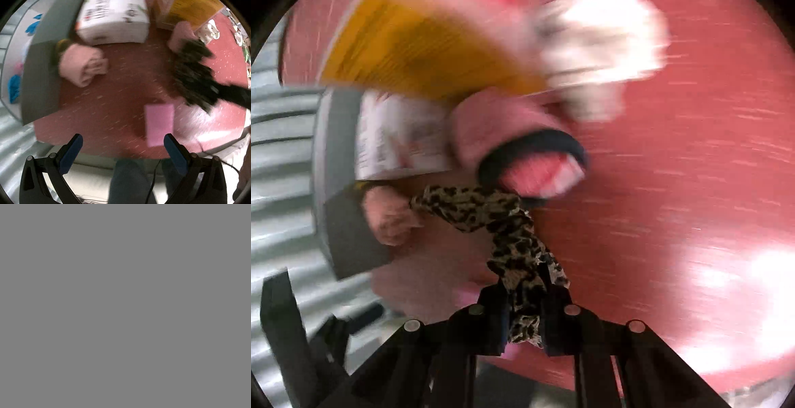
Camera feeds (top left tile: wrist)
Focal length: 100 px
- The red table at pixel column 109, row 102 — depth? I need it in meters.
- Approximately 0.16 m.
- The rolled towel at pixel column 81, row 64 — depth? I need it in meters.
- Approximately 0.11 m.
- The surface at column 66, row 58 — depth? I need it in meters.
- Approximately 0.10 m.
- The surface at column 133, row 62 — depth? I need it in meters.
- Approximately 0.14 m.
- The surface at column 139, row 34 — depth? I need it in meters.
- Approximately 0.11 m.
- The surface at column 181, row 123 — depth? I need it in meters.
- Approximately 0.15 m.
